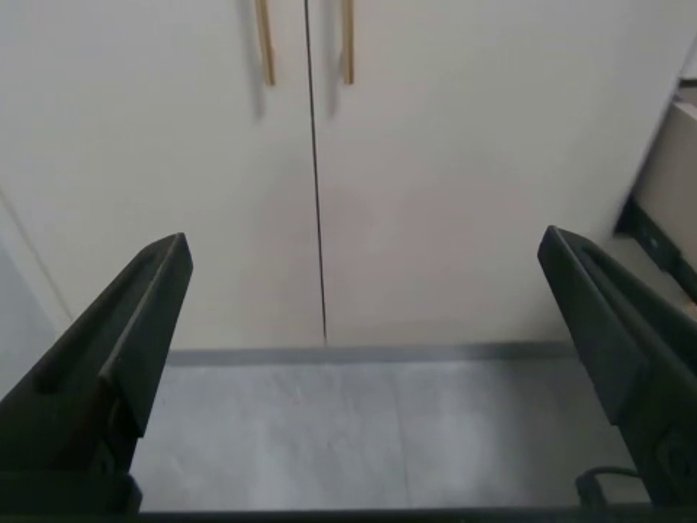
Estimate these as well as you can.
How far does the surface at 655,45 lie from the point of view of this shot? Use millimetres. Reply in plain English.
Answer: The surface at 655,45 sits about 489 millimetres away.
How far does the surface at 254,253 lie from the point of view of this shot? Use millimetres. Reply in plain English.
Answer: The surface at 254,253 sits about 647 millimetres away.
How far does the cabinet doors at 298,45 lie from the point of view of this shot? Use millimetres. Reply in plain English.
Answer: The cabinet doors at 298,45 sits about 472 millimetres away.
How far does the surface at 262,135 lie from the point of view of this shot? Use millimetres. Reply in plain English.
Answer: The surface at 262,135 sits about 534 millimetres away.
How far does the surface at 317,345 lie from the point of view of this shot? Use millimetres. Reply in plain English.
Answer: The surface at 317,345 sits about 781 millimetres away.
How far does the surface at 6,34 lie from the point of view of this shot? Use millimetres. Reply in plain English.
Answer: The surface at 6,34 sits about 448 millimetres away.
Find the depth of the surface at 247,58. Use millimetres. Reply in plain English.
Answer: Depth: 478 millimetres.
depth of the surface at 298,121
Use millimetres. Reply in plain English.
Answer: I'd say 524 millimetres.
